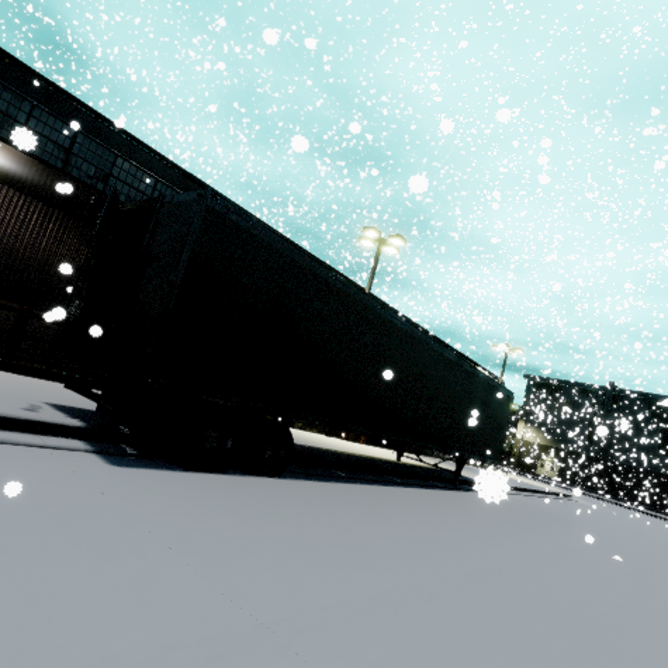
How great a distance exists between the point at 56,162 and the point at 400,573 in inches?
569

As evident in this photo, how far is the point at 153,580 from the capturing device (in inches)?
117

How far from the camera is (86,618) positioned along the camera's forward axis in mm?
2354

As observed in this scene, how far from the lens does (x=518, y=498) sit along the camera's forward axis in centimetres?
1804

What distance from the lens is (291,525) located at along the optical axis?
17.0 ft

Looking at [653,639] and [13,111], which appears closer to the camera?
[653,639]

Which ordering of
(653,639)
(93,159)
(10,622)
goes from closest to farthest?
(10,622) → (653,639) → (93,159)

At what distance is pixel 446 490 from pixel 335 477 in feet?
17.6

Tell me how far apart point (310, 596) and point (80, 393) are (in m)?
5.33

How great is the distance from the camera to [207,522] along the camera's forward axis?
4439 mm

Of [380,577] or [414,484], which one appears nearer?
[380,577]

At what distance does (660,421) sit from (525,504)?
61792 mm

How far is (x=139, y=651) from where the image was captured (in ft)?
7.22

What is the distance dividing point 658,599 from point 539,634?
4.37 metres

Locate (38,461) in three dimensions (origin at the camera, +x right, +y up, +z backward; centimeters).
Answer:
(-324, -141, -487)

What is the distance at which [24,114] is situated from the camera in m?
12.5

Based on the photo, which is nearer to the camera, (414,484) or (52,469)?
(52,469)

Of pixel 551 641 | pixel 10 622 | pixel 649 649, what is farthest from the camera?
pixel 649 649

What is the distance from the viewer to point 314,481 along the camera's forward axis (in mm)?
8639

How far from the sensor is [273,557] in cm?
400

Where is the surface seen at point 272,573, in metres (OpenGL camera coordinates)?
(-0.51, -1.95, -3.63)

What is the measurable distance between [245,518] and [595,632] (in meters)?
3.74

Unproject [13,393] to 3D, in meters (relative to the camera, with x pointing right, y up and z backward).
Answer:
(-5.32, -0.99, -7.37)
